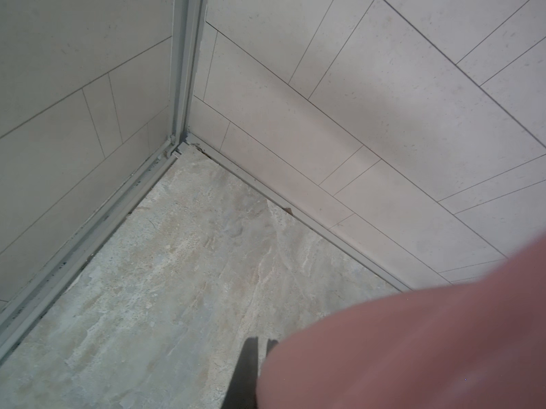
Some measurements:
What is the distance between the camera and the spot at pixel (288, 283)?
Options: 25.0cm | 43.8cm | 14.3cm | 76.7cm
43.8cm
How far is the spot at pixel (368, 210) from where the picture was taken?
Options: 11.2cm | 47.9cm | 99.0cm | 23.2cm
47.9cm
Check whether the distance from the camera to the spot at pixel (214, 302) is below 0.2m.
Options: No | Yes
No
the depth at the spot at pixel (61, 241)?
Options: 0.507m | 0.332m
0.332m
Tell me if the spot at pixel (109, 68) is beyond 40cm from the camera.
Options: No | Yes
No
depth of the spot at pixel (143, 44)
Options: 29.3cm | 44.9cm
29.3cm
